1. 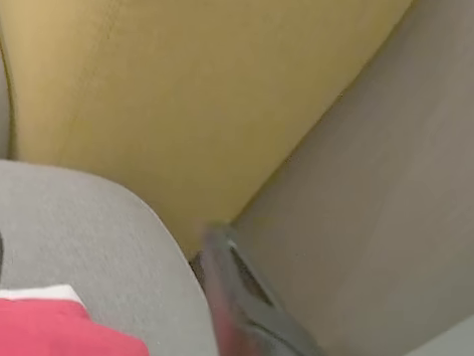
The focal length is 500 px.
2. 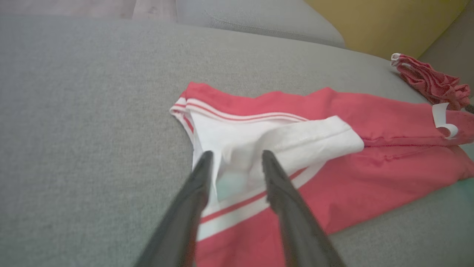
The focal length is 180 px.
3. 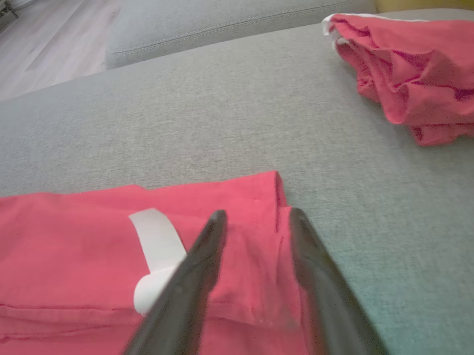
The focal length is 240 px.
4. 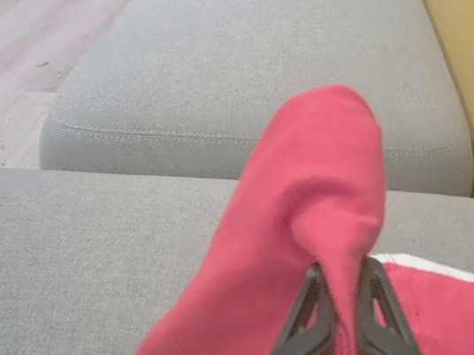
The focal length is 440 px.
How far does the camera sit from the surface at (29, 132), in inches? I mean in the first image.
18.7
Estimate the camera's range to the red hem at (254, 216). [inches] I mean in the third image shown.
6.1
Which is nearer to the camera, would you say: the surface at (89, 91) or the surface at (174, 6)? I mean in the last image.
surface at (89, 91)
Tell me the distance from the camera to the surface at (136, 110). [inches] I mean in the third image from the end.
6.7
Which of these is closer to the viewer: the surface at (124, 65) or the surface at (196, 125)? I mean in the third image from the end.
surface at (196, 125)
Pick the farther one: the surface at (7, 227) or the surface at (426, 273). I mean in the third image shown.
surface at (7, 227)
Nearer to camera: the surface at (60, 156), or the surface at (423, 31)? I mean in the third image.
surface at (423, 31)
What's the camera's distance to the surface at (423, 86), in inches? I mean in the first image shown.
20.1
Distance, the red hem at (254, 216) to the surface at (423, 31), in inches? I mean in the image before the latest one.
7.6
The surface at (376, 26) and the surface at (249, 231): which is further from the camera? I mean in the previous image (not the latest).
surface at (376, 26)
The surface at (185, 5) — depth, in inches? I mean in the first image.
15.4
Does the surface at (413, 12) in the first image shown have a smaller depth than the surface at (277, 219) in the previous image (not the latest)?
Nope.
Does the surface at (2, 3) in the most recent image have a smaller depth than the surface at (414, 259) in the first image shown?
Nope.
